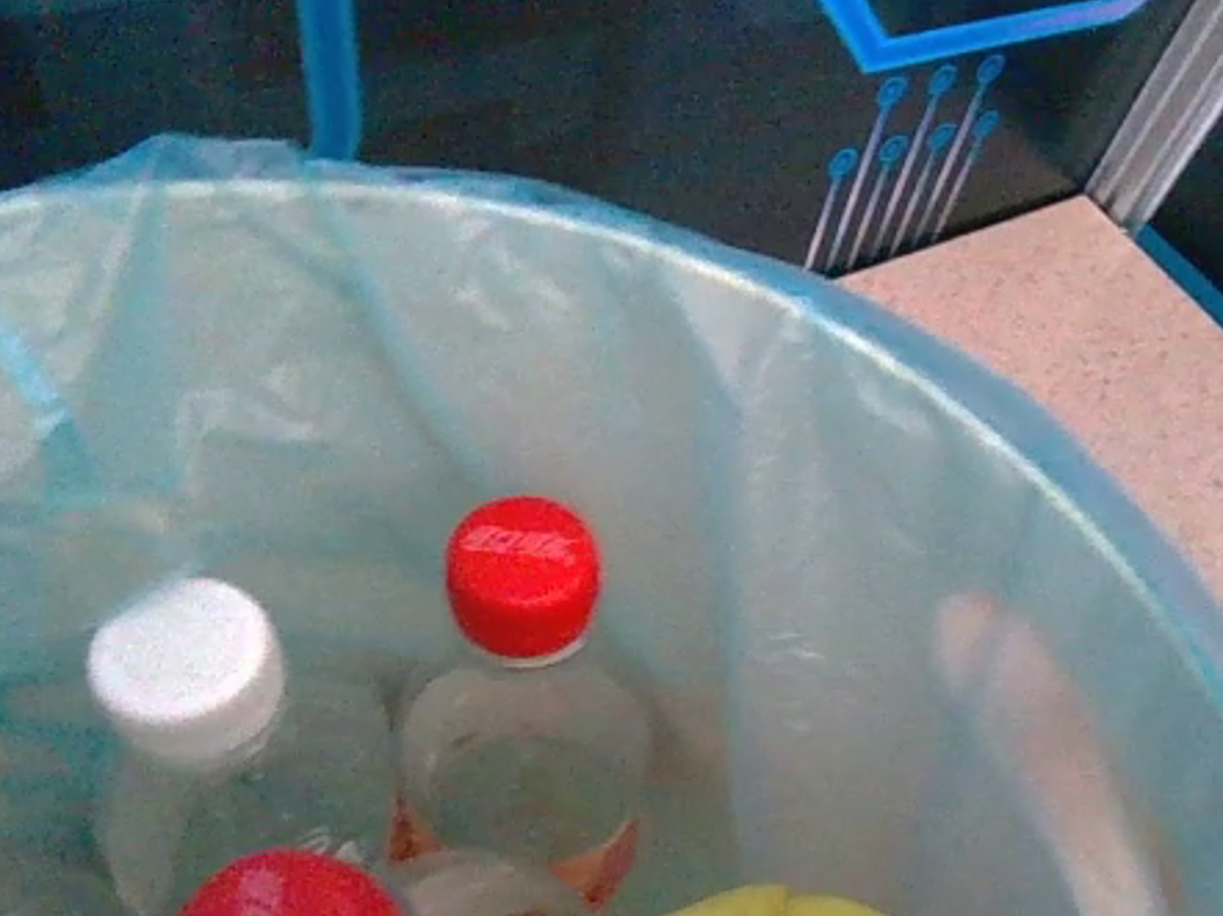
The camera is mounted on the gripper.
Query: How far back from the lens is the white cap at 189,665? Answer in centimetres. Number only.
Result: 19.9
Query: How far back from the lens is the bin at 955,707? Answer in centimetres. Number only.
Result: 22.0
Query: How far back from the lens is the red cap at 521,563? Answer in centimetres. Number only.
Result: 20.7
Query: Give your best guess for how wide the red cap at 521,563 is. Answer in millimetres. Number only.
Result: 29
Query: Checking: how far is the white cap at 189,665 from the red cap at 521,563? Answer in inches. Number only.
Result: 2.5
